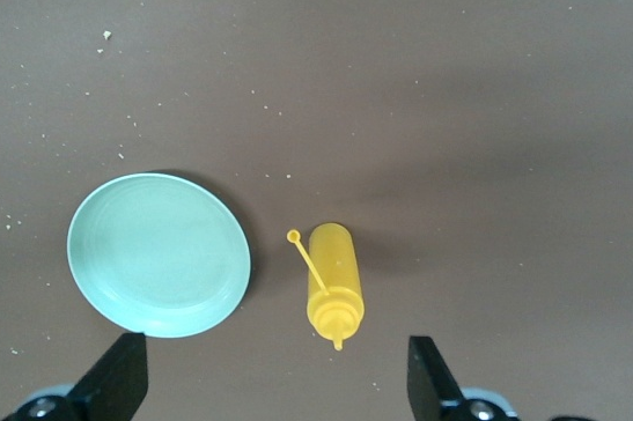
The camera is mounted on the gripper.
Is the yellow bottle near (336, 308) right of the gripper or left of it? right
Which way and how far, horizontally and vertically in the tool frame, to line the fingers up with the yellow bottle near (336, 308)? right 3.2 centimetres; down 6.4 centimetres
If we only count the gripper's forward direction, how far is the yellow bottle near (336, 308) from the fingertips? around 18.9 centimetres
